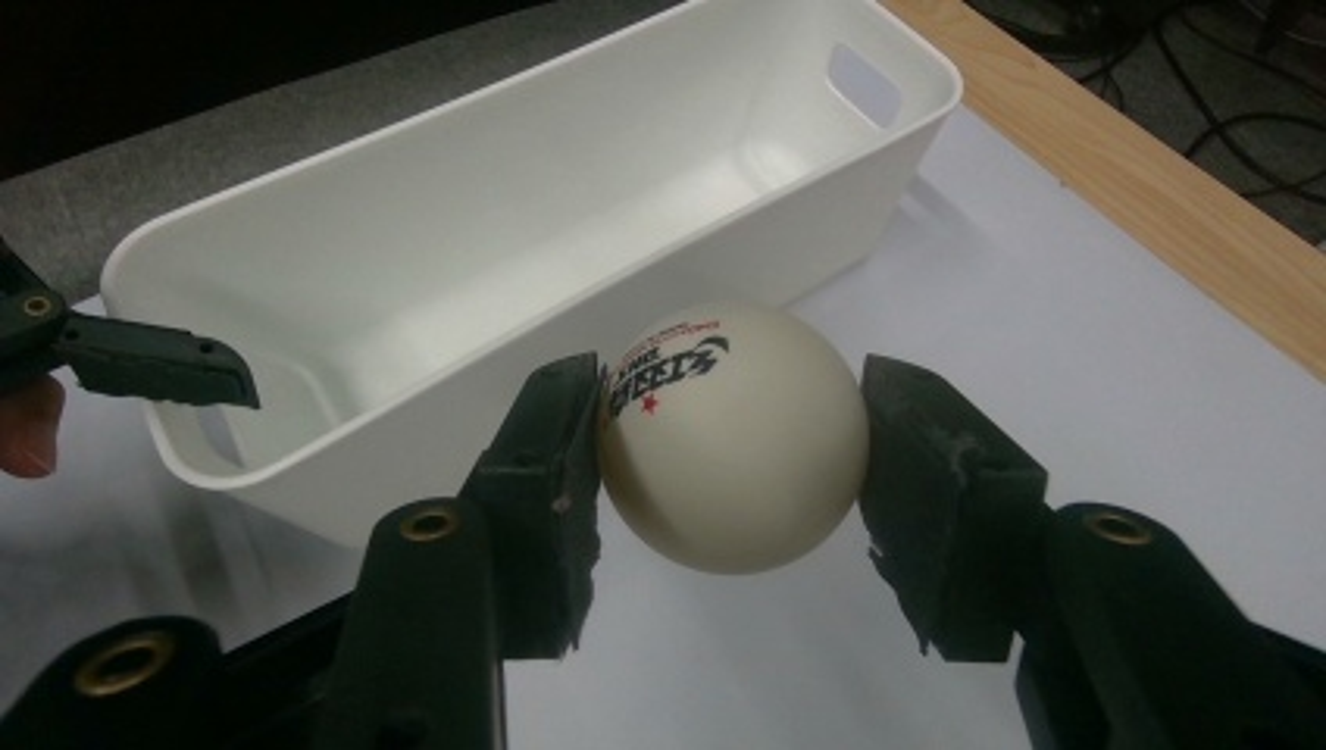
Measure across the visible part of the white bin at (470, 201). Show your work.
Physical size: about 26.6 cm
Opposite edges: (147, 427), (958, 97)
Size in pixels = sqrt((958 - 147)^2 + (427 - 97)^2) = 876 px
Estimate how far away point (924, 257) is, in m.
0.323
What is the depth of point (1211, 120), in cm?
131.4
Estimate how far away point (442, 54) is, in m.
1.256
